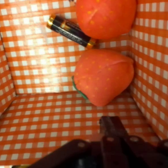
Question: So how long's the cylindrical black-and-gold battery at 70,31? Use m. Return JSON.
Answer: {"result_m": 0.052}

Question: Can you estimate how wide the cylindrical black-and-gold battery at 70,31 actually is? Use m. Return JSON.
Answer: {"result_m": 0.015}

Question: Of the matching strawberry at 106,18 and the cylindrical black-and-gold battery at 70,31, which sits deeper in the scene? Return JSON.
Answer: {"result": "cylindrical black-and-gold battery"}

